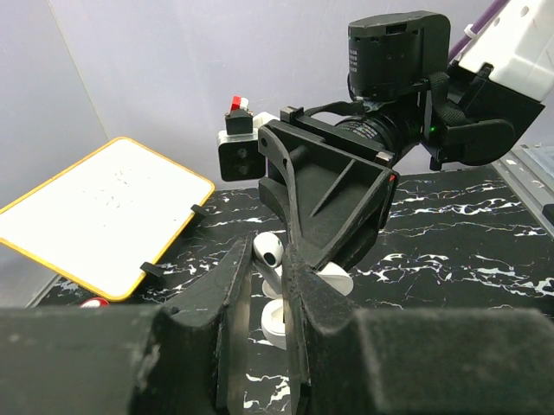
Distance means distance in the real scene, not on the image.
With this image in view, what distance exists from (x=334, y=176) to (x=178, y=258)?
0.37m

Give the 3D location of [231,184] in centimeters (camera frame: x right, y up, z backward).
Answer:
(-8.1, 5.2, -70.2)

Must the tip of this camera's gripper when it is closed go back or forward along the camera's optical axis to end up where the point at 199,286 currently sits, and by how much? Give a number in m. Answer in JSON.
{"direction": "back", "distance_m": 0.055}

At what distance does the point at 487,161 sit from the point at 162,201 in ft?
1.53

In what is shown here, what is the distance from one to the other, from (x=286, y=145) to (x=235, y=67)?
41.7cm

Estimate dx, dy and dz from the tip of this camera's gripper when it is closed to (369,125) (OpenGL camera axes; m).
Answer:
(0.077, 0.083, -0.111)

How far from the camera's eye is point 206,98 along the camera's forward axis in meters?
0.64

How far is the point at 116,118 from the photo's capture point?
2.283 feet

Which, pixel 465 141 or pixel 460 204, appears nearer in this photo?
pixel 465 141

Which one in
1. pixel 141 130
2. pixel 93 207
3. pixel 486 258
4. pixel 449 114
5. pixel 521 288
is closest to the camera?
pixel 449 114

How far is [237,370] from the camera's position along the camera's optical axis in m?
0.08

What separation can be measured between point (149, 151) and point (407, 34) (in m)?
0.53

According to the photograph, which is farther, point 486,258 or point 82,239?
point 82,239

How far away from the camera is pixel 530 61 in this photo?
0.804 ft

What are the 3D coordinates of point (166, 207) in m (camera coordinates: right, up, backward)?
(-0.173, 0.005, -0.566)

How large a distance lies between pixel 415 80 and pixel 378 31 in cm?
4.9

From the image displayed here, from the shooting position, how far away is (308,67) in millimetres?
578

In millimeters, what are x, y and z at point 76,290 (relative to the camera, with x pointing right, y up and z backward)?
(-291, -122, -505)

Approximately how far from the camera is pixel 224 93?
24.70 inches

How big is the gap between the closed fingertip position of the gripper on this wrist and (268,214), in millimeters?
435

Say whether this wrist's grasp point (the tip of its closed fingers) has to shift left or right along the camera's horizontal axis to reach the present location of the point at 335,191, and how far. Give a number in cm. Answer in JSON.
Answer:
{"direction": "right", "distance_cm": 4.1}

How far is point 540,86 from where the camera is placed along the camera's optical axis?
0.25 meters

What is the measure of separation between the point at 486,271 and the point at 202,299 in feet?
1.37

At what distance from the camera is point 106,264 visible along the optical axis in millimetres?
454

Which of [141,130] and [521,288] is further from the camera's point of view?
[141,130]

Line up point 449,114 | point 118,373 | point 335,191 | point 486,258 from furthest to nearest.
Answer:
1. point 486,258
2. point 449,114
3. point 335,191
4. point 118,373

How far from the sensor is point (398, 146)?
272 mm
